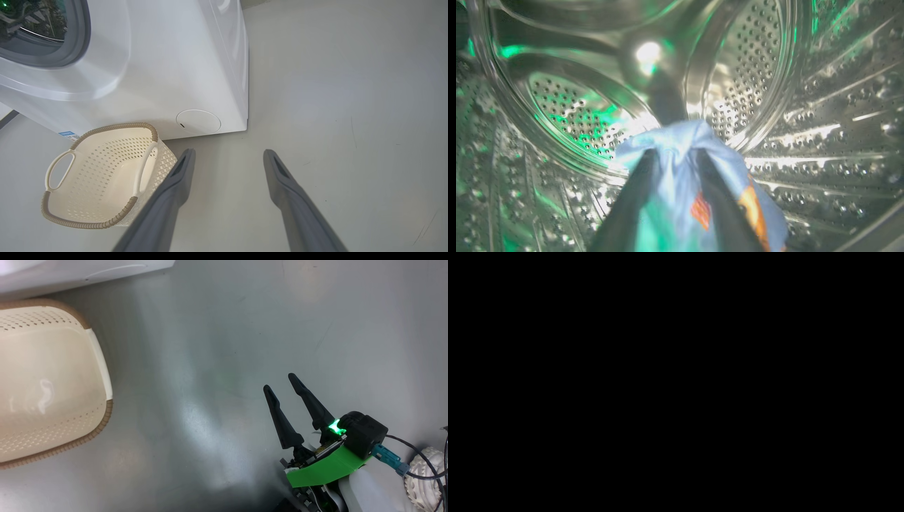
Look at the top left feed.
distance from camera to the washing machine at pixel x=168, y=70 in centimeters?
28.7

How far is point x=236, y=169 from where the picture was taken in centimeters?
40.6

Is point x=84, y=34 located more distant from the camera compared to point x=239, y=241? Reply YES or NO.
NO

